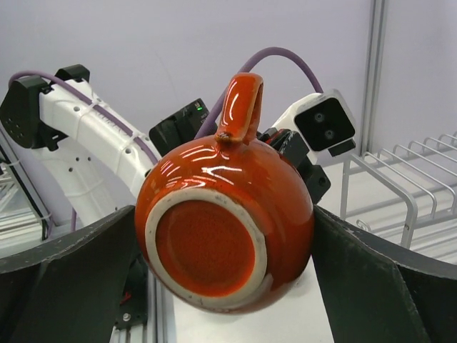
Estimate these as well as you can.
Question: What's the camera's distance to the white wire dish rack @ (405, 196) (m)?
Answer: 0.34 metres

